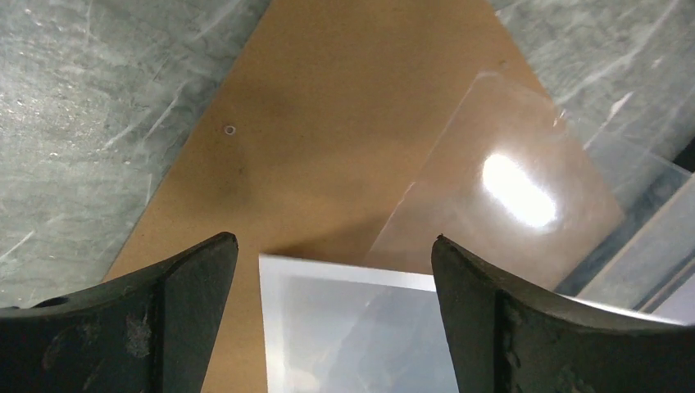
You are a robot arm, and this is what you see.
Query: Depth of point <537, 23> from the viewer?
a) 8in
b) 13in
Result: a
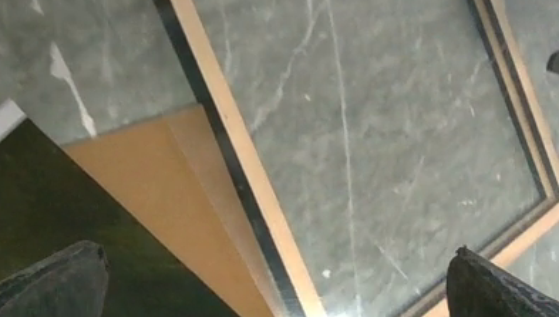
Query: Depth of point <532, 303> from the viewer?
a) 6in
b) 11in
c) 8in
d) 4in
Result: d
